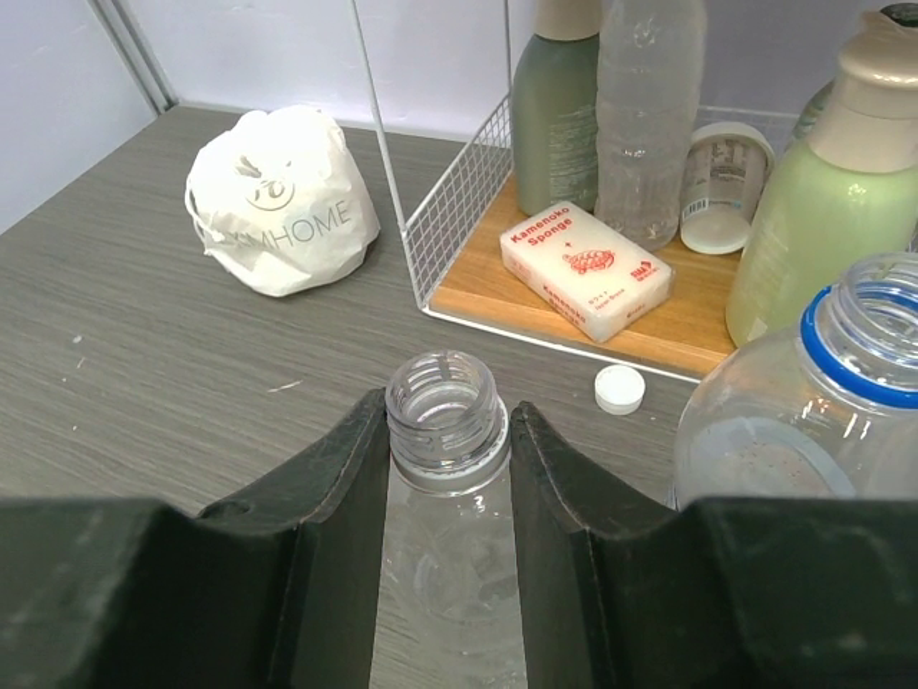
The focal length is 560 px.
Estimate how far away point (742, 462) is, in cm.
13.6
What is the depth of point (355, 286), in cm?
46.5
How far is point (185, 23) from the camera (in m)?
0.671
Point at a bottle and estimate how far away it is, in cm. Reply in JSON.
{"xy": [651, 43], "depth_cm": 31.8}
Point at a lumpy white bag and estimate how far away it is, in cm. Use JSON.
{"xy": [278, 204], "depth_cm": 40.2}
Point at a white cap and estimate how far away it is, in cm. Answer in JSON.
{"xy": [620, 383], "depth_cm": 35.8}
